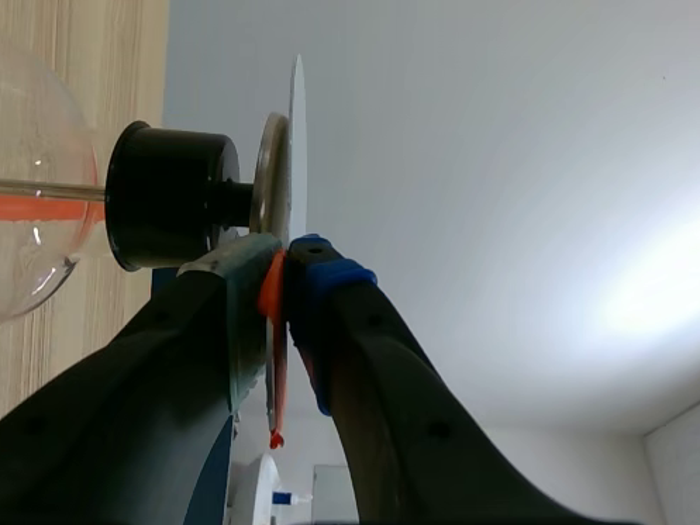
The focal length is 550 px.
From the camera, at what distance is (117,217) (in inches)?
5.04

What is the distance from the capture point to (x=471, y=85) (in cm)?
114.3

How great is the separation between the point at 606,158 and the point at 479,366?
1079 millimetres

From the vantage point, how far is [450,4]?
100.3cm

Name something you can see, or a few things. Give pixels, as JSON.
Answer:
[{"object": "disc", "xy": [297, 141]}, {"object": "metal cap", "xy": [268, 189]}]

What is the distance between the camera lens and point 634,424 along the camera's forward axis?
253.5 cm

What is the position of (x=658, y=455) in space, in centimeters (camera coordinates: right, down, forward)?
(139.9, 87.6, 254.0)

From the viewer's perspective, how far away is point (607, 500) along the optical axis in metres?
2.507

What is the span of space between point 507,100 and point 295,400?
184.5 centimetres

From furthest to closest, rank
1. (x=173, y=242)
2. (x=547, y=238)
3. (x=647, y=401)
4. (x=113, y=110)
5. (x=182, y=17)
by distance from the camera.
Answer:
(x=647, y=401) > (x=547, y=238) > (x=182, y=17) > (x=113, y=110) > (x=173, y=242)

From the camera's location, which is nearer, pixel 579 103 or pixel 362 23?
pixel 362 23

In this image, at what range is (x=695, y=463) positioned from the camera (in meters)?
2.311

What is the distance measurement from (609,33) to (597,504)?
2.194 metres

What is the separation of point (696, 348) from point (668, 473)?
82.2 cm

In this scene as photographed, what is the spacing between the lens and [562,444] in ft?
8.646

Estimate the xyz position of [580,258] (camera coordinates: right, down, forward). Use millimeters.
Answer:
(662, -13, 1592)

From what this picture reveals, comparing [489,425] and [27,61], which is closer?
[27,61]

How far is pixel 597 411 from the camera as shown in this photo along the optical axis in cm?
243.9
